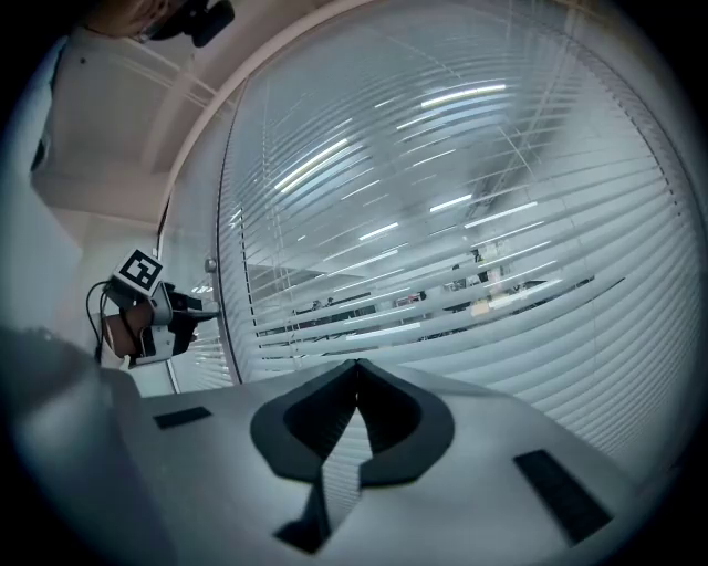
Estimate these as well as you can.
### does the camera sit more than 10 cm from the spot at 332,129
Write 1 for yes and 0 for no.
1

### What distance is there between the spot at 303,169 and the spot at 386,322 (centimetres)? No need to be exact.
approx. 24 cm

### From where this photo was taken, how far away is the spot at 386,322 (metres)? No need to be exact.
approx. 0.16 m

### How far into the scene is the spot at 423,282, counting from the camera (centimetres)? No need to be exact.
approx. 15 cm

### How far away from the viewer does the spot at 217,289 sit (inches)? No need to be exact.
approx. 12 in

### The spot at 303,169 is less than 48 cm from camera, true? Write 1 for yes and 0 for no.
1

